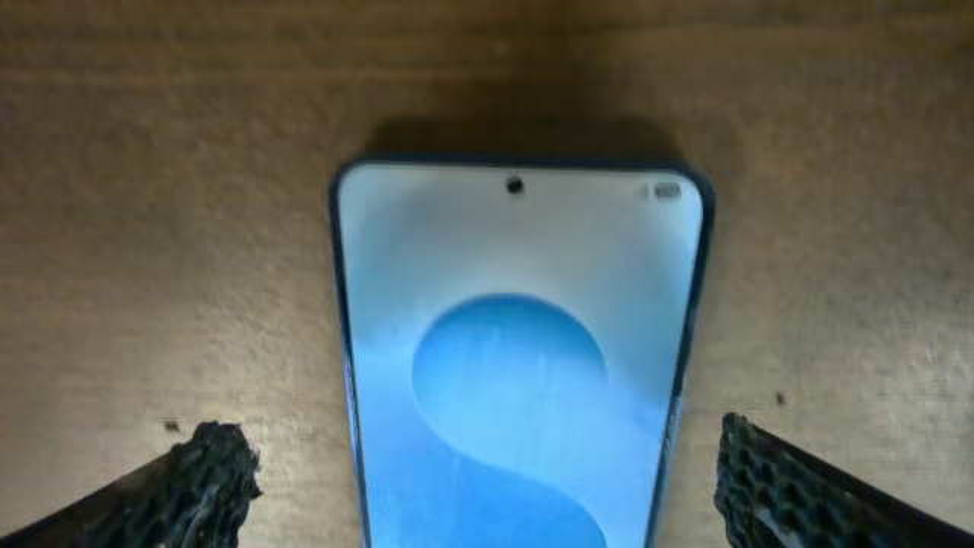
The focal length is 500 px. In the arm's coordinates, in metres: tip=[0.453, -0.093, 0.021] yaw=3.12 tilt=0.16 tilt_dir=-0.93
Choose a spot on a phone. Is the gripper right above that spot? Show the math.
Phone: at (519, 265)
Where the gripper would land: (493, 391)
Error right in the image ≈ 0.005 m
Error up in the image ≈ 0.031 m
Image right, in the arm's axes = (cos(yaw), sin(yaw)) = (cos(3.12), sin(3.12)) = (-1.000, 0.022)
Image up, in the arm's axes = (-sin(yaw), cos(yaw)) = (-0.022, -1.000)
Move = error right × image right + error up × image up = 0.005 × (-1.000, 0.022) + 0.031 × (-0.022, -1.000) = (-0.006, -0.031) m
New position = tip + move = (0.453, -0.093) + (-0.006, -0.031) = (0.447, -0.124) m
Distance to move = √((-0.006)² + (-0.031)²) = 0.032 m
Lined up (within 0.02 m)? 0.032 ≥ 0.02, so no
